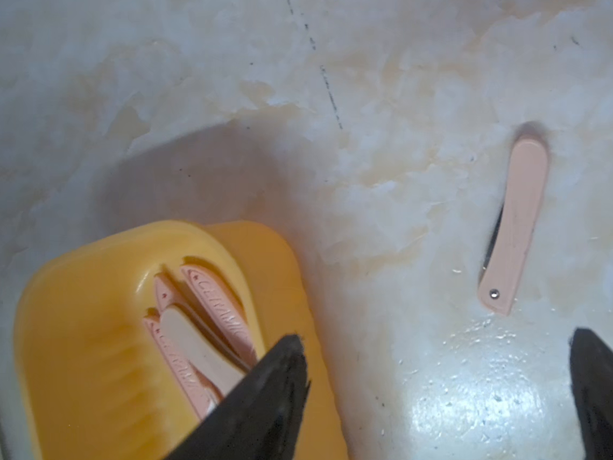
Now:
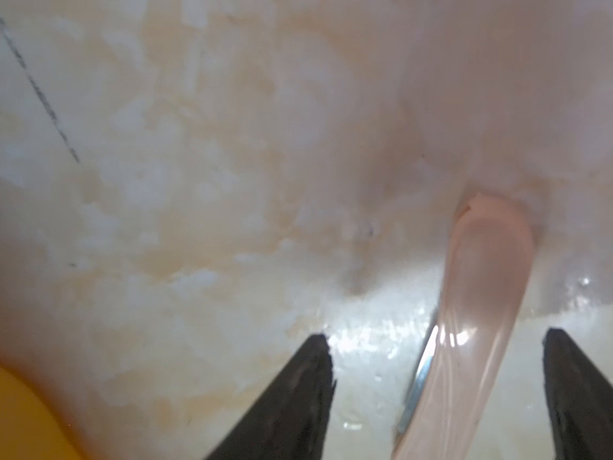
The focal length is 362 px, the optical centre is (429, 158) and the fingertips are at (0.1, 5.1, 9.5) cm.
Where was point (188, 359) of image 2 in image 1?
[373, 232]
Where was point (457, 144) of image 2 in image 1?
[513, 115]
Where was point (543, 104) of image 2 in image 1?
[550, 96]
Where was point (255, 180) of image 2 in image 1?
[421, 134]
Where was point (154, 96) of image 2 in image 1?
[381, 98]
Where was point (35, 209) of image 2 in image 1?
[315, 152]
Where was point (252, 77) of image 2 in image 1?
[425, 89]
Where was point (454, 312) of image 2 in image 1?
[512, 191]
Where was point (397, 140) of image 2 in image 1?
[486, 115]
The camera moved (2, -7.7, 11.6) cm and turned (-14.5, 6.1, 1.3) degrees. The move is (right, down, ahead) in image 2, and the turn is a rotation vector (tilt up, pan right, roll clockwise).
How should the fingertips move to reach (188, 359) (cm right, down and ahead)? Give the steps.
Same point in image 1: (373, 232)
Lens distortion: small
Without the rotation = (373, 232) rotated by (14.5, -6.1, -1.3) degrees = (335, 142)
Shift in y = 142 - 359 = -217 px
Pixels from centre = 142 - 158 = -16 px
Depth = (focal length · move down - pixels from centre · move ahead) / shift = (362 · (-7.7) - (-16) · 11.6) / (-217) = (-2787.4 - (-185.6)) / (-217) = -2601.8 / (-217) = 12.0 cm
Right of the camera ≈ -8.0 cm
Down from the camera ≈ 6.2 cm
From the fingertips = (right, down, depth) - fingertips = (-8.0, 6.2, 12.0) - (0.1, 5.1, 9.5) = (-8.1, 1.1, 2.5) cm
Between the fingers? no
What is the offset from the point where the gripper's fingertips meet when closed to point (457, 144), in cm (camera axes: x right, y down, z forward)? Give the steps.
Same point in image 1: (513, 115)
Lens distortion: small
Without the rotation = (513, 115) rotated by (14.5, -6.1, -1.3) degrees = (475, 17)
Shift in y = 17 - 144 = -127 px
Pixels from centre = 17 - 158 = -141 px
Depth = (focal length · move down - pixels from centre · move ahead) / shift = (362 · (-7.7) - (-141) · 11.6) / (-127) = (-2787.4 - (-1635.6)) / (-127) = -1151.8 / (-127) = 9.1 cm
Right of the camera = (x - centre x) · depth / focal length = (457 - 429) · 9.1 / 362 = 0.7 cm
Down from the camera = (y - centre y) · depth / focal length = (144 - 158) · 9.1 / 362 = -0.4 cm
From the fingertips = (right, down, depth) - fingertips = (0.7, -0.4, 9.1) - (0.1, 5.1, 9.5) = (0.6, -5.5, -0.4) cm
Between the fingers? no
